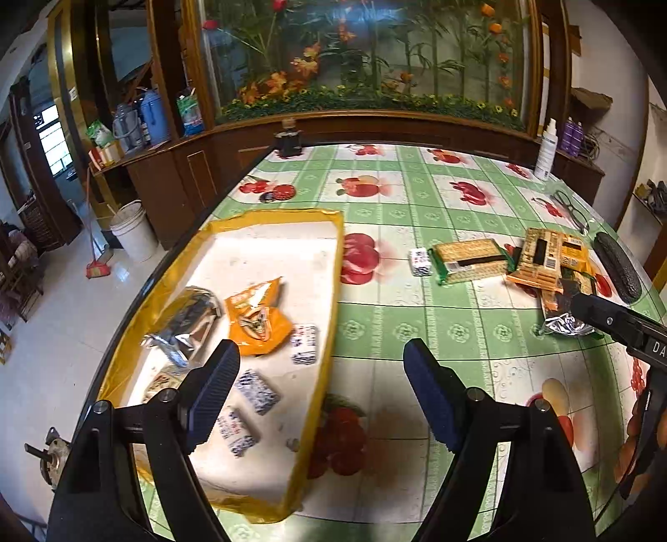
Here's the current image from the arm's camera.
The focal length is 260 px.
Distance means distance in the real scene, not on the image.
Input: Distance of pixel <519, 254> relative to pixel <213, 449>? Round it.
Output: 39 cm.
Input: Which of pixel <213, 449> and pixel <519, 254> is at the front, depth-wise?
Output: Pixel <213, 449>.
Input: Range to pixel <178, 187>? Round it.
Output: 127 cm.
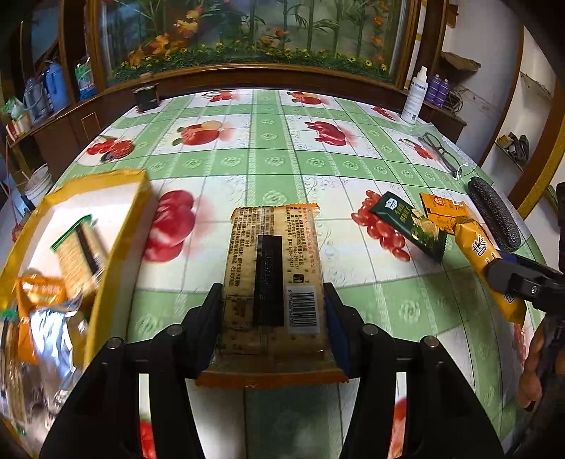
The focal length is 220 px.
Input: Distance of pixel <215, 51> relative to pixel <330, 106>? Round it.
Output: 91 cm.
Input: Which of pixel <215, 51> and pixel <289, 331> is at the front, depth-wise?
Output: Pixel <289, 331>.
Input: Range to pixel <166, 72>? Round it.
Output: 82 cm.
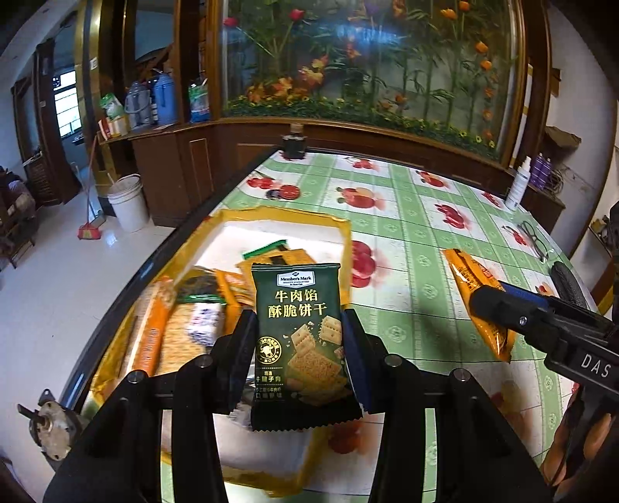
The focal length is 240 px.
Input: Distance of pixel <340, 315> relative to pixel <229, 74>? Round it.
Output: 151 cm.
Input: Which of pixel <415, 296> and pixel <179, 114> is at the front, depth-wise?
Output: Pixel <415, 296>.
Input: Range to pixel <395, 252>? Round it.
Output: 32 cm.
